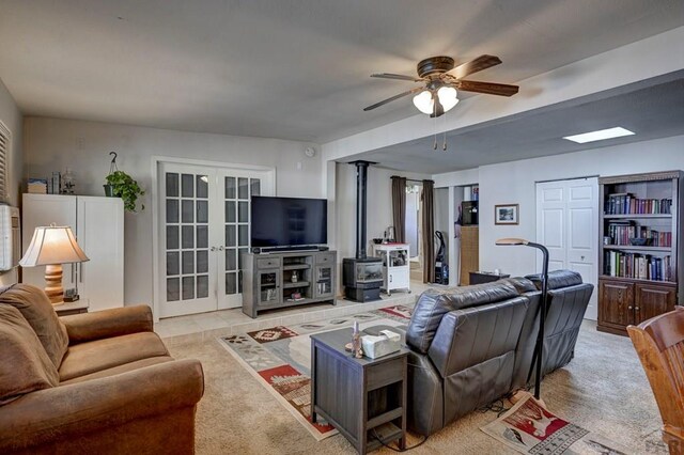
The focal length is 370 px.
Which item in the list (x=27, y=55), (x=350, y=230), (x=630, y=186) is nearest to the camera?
(x=27, y=55)

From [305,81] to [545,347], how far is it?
297 centimetres

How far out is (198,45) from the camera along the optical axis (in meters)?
2.47

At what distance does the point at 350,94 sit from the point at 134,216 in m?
3.08

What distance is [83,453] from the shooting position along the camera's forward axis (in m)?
1.48

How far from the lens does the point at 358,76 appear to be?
2.99m

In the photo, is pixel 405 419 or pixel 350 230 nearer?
pixel 405 419

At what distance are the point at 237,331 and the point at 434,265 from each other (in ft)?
15.4

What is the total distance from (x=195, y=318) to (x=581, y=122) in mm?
5068

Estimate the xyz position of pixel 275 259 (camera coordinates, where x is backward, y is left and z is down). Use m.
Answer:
(-4.91, 0.90, 0.42)

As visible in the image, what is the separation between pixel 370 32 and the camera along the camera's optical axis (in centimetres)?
229

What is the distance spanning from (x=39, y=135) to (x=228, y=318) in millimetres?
2967

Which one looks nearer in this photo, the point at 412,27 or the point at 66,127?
the point at 412,27

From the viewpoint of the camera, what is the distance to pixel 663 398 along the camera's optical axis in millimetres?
1107

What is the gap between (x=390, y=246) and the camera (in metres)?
6.34

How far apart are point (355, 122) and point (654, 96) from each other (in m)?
2.84

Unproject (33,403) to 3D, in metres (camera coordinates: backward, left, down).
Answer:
(-1.39, 1.17, 0.67)

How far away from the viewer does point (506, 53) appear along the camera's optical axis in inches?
102

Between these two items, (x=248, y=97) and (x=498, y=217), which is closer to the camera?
(x=248, y=97)

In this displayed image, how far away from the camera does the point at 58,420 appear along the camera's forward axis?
4.57 ft

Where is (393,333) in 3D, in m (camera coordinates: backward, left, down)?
(-2.20, -0.31, 0.64)

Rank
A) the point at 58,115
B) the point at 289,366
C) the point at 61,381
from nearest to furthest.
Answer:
the point at 61,381, the point at 289,366, the point at 58,115

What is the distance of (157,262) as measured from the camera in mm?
4672
